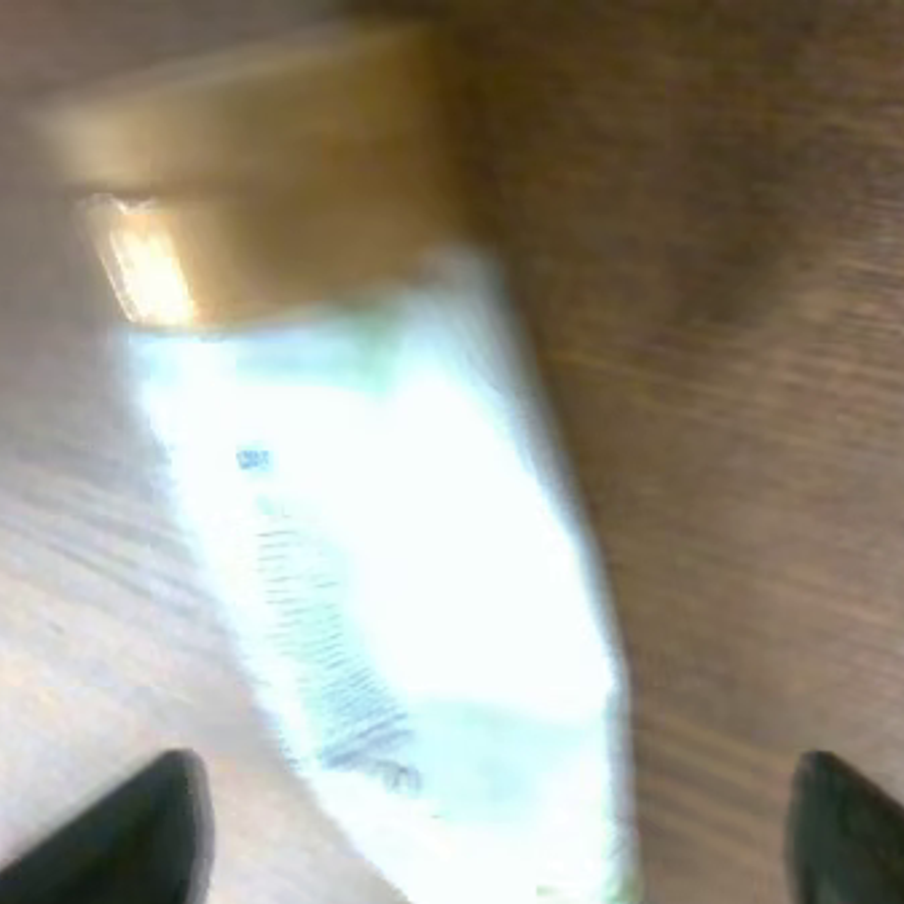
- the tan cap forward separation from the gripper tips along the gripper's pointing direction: 28 millimetres.
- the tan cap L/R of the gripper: Left.
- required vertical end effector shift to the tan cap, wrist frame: Up 64 millimetres.
